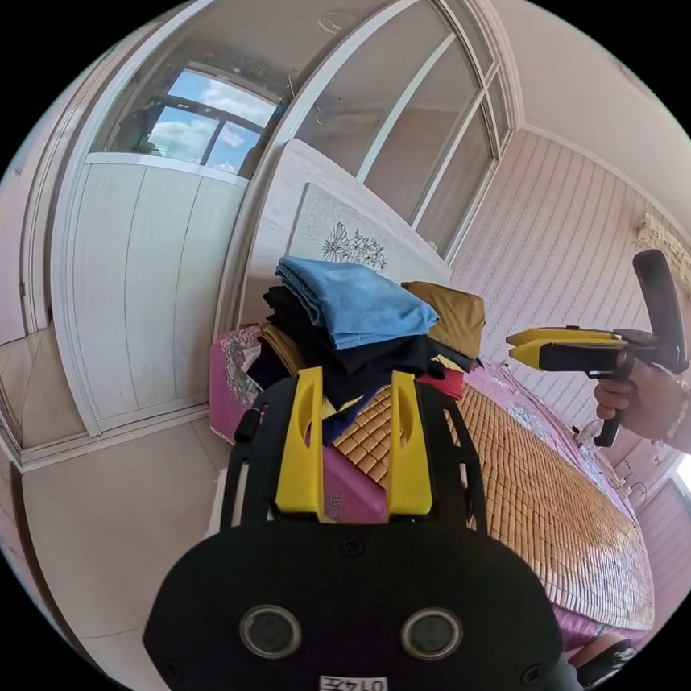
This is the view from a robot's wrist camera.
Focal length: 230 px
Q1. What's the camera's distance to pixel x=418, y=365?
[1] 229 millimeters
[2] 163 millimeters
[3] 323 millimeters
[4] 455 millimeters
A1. 4

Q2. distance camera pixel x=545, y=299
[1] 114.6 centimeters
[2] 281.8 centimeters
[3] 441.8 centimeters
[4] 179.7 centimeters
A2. 4

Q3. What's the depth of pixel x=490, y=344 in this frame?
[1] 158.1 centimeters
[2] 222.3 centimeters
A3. 2

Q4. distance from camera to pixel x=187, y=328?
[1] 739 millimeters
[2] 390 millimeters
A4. 1

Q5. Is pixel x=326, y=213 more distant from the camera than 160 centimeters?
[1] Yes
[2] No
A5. 2

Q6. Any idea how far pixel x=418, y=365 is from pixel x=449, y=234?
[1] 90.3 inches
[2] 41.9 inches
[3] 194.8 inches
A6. 1

